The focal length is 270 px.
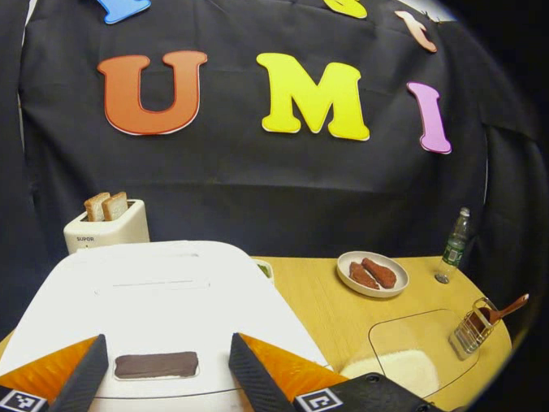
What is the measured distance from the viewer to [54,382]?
5.1 cm

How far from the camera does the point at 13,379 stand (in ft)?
0.124

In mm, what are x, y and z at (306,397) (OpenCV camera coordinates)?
(20, 75, 70)

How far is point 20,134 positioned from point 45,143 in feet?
0.305

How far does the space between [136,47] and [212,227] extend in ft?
2.226

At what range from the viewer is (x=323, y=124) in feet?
2.472

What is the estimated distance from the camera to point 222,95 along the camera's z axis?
0.668 metres

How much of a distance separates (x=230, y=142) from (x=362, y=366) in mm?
670

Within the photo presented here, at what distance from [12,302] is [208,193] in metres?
0.740

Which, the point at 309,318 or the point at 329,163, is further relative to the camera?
the point at 329,163

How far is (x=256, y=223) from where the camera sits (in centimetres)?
77.6

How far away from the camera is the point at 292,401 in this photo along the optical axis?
0.072 m

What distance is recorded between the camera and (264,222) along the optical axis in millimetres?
780

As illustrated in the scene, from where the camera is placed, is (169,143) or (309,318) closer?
(309,318)

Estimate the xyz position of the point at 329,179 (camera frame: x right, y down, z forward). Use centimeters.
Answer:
(17.3, -9.2, 78.6)

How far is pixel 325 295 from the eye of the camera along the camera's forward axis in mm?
530

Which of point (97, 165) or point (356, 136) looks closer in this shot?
point (97, 165)

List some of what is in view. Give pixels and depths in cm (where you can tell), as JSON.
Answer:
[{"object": "toaster", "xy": [106, 227], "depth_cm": 38.3}, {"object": "water bottle", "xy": [456, 240]}, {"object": "wire chopstick holder", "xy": [470, 331]}, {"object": "white rice cooker", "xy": [162, 298]}, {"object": "wooden spoon", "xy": [507, 310]}, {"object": "dark button", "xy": [156, 365], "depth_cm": 12.0}]
